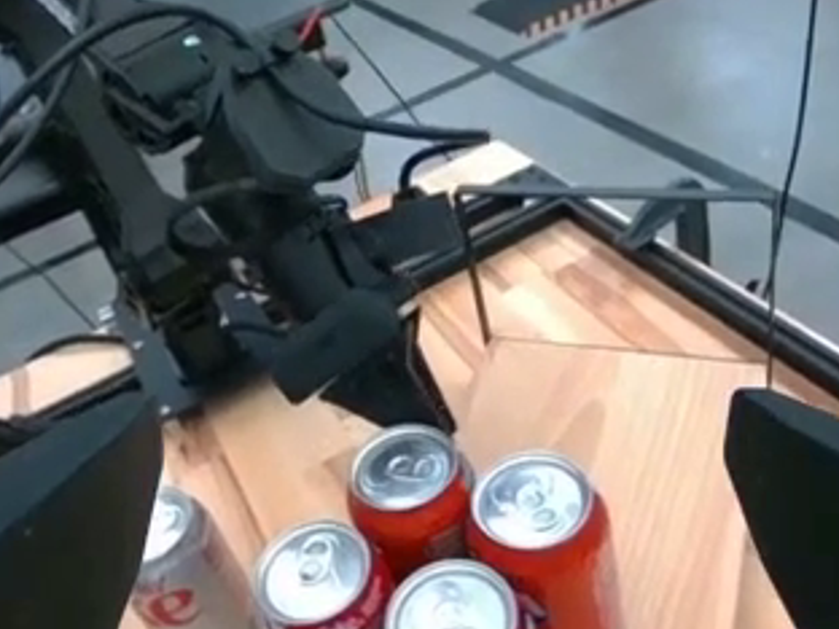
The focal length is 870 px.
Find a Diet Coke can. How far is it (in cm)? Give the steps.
Pixel: (192, 600)
Edges: (138, 613), (232, 559)
Apparent size = √((232 - 138)² + (613 - 559)²) = 108 px
Real size ≈ 5.9 cm
Distance = focal length × real size / apparent size = 870 × 5.9 / 108 = 47.5 cm
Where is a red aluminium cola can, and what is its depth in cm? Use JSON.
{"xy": [321, 579], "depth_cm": 38.5}
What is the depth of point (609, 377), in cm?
60.7
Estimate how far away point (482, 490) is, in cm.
40.2
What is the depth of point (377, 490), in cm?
41.9
